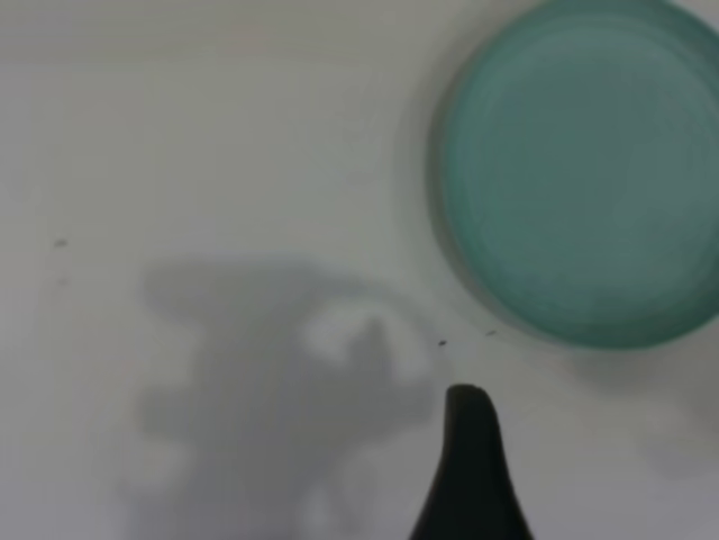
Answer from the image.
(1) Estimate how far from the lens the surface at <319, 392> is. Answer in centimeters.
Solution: 38.1
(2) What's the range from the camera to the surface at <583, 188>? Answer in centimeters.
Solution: 40.4
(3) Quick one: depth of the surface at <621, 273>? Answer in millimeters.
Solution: 404
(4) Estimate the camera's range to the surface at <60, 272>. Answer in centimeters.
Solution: 36.7
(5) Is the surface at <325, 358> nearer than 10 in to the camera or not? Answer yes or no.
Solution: no
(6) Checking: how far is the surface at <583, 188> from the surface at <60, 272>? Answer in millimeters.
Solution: 295
